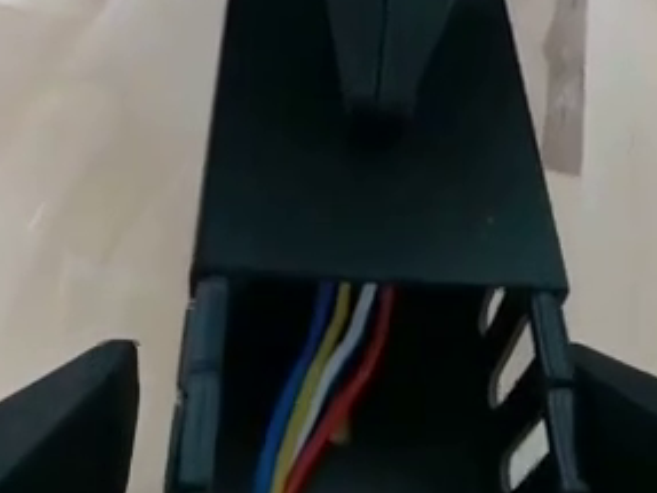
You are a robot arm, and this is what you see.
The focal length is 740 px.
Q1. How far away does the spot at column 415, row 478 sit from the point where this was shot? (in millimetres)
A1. 117 millimetres

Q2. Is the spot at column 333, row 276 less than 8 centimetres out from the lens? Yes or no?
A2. no

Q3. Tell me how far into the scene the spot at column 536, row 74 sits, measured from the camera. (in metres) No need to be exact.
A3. 0.20 metres

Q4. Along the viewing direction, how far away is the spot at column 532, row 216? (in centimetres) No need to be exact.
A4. 11 centimetres

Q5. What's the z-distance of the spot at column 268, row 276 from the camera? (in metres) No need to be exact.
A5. 0.10 metres

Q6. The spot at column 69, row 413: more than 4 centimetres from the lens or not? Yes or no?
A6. yes

